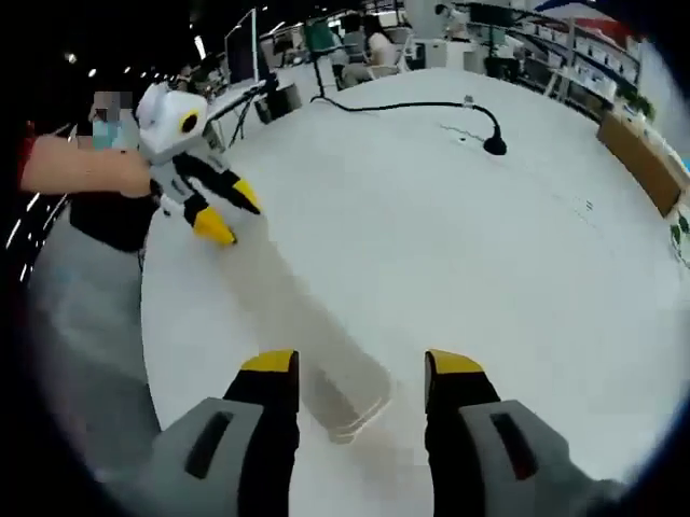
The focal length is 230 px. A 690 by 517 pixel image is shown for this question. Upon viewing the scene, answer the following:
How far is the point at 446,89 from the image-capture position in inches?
20.71

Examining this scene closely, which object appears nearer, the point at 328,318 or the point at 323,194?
the point at 328,318

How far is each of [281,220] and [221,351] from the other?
0.186 metres

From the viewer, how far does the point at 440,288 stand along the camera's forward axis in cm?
18.9

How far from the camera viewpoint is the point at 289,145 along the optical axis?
0.456 metres

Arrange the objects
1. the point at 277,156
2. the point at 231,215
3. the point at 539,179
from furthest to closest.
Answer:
the point at 277,156 → the point at 231,215 → the point at 539,179

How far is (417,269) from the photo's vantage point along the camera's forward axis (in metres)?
0.205

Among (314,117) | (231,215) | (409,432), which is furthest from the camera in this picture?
(314,117)

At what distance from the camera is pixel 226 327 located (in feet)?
0.707

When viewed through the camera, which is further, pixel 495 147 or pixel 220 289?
pixel 495 147

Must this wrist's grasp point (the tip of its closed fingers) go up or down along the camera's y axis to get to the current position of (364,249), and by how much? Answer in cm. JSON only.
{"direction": "up", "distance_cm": 5.8}

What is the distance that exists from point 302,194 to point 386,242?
161 millimetres

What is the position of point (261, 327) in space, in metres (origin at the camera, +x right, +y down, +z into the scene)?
(-0.096, 0.077, 0.206)

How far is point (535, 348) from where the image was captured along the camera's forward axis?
0.429ft

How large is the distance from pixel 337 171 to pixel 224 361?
0.988 feet

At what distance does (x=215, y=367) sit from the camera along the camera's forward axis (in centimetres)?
18.8

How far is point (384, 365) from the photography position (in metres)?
0.161

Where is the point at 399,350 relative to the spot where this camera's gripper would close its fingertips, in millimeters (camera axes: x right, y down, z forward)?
(22, 23, 38)

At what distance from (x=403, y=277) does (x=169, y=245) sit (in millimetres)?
474

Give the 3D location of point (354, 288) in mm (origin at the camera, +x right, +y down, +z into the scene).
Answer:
(-2, 34, 210)

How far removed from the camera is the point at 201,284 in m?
0.267

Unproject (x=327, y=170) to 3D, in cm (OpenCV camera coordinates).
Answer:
(-4.7, -12.9, 34.5)

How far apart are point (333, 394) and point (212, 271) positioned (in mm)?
236

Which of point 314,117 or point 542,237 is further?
point 314,117

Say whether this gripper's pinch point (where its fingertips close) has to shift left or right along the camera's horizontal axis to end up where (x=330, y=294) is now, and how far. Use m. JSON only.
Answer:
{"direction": "left", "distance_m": 0.036}

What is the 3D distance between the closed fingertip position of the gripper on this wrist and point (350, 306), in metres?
0.074

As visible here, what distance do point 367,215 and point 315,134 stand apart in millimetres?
319
